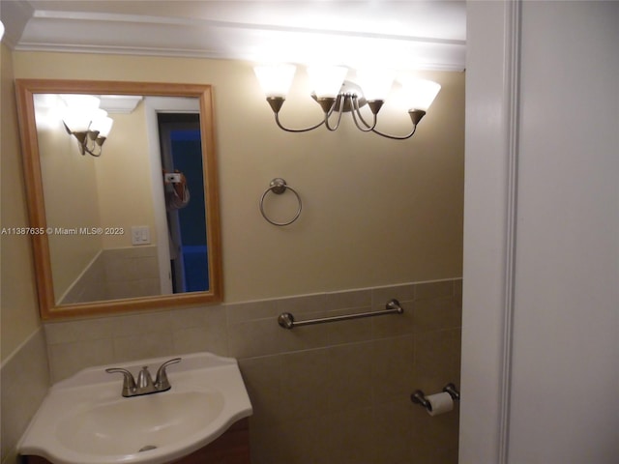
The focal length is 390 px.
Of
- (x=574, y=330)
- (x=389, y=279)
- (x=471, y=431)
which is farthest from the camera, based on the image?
(x=389, y=279)

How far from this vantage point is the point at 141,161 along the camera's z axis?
1377 mm

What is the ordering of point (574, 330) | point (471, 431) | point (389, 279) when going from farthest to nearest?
point (389, 279)
point (471, 431)
point (574, 330)

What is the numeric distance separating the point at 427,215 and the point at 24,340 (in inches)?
61.5

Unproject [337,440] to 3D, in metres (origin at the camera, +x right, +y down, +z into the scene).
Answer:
(0.12, 0.93, 1.72)

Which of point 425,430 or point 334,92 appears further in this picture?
point 425,430

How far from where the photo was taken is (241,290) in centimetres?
152

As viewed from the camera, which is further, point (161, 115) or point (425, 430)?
point (425, 430)

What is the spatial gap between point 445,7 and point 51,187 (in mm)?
1423

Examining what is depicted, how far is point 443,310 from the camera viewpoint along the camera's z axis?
5.93 feet

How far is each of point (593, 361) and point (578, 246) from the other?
0.20 meters

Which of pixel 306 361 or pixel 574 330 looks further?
pixel 306 361

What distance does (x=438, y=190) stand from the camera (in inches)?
68.1

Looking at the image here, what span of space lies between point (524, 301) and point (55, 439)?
1.29 m

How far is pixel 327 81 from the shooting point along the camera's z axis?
1.35m

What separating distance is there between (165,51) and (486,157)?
1.15 metres

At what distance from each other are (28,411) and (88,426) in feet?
0.59

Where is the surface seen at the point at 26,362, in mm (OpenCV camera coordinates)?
(-861, 396, 1172)

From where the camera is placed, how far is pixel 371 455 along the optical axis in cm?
180

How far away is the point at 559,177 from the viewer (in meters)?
0.63

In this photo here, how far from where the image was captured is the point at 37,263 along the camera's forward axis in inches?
50.6

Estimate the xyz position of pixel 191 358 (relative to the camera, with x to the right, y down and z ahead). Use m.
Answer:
(-0.45, 0.48, 1.46)

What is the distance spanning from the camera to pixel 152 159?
139 centimetres
